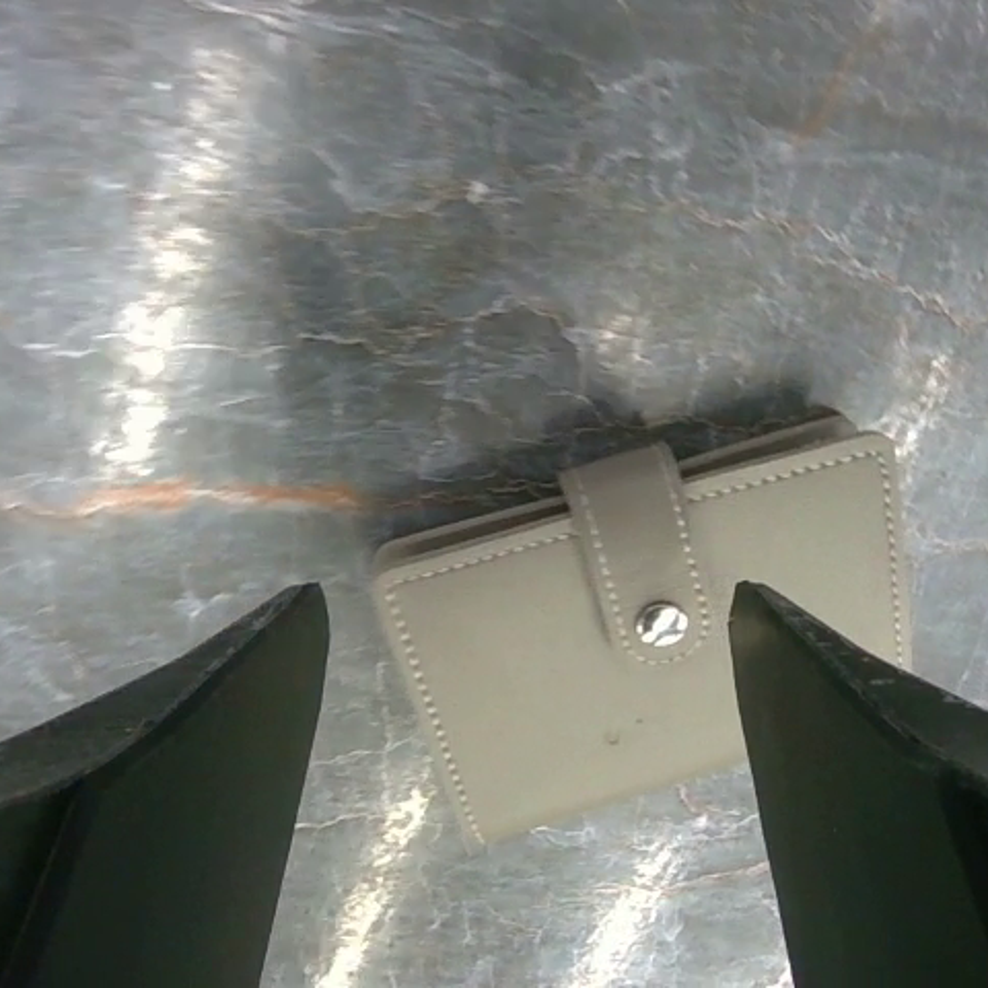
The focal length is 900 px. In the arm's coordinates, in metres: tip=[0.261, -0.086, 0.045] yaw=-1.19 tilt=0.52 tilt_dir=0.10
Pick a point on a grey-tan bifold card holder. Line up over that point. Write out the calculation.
Grey-tan bifold card holder: at (558, 597)
Where the gripper would land: (509, 552)
Error right in the picture ≈ 0.009 m
Error up in the picture ≈ -0.011 m
Picture right, in the arm's axes = (cos(yaw), sin(yaw)) = (cos(-1.19), sin(-1.19)) = (0.372, -0.928)
Picture up, in the arm's axes = (-sin(yaw), cos(yaw)) = (0.928, 0.372)
Move = error right × picture right + error up × picture up = 0.009 × (0.372, -0.928) + (-0.011) × (0.928, 0.372) = (-0.007, -0.012) m
New position = tip + move = (0.261, -0.086) + (-0.007, -0.012) = (0.254, -0.098) m
Distance to move = √((-0.007)² + (-0.012)²) = 0.014 m
Lined up already (within 0.02 m)? 0.014 < 0.02, so yes
